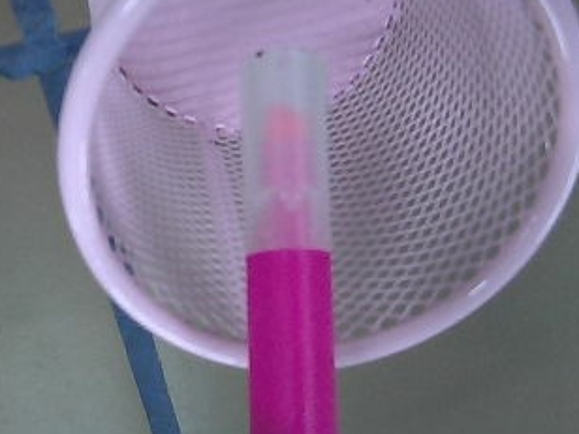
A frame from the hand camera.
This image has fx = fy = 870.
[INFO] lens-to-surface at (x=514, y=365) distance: 12.6 inches
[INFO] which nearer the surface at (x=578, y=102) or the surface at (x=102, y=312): the surface at (x=578, y=102)
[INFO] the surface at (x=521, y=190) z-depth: 6.5 inches
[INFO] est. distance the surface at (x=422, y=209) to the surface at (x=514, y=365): 5.9 inches
